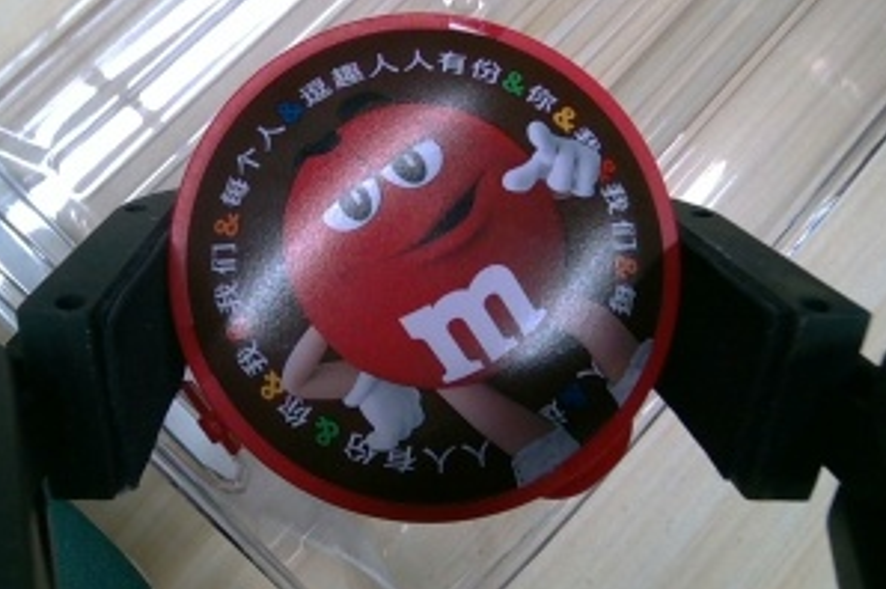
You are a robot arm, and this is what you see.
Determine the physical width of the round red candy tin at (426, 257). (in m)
0.07 meters
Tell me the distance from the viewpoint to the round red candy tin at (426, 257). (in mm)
83 millimeters
